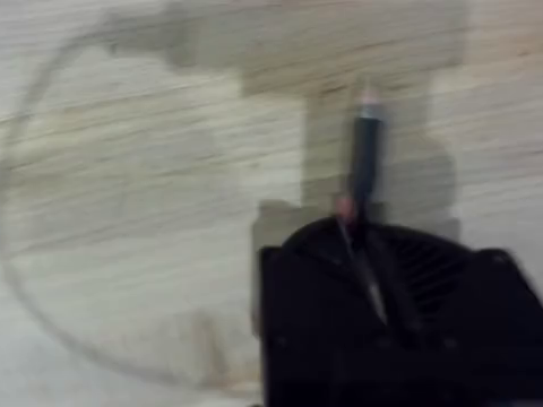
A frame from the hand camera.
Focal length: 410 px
> What's the distance from my viewpoint to the thin dark pen near (365, 153)? I need it in m.
The thin dark pen near (365, 153) appears at a camera distance of 0.208 meters.
> Determine the distance from the spot at pixel (450, 225) to the thin dark pen near (365, 153). I need it in m.
Going straight from the spot at pixel (450, 225) to the thin dark pen near (365, 153) covers 0.058 meters.
> Tell me the distance between the camera and the spot at pixel (108, 336). I need it in m.
Seen from the camera, the spot at pixel (108, 336) lies at a depth of 0.218 meters.
> How far from the camera would you say the spot at pixel (520, 51) is? I need it in m.
Seen from the camera, the spot at pixel (520, 51) lies at a depth of 0.198 meters.
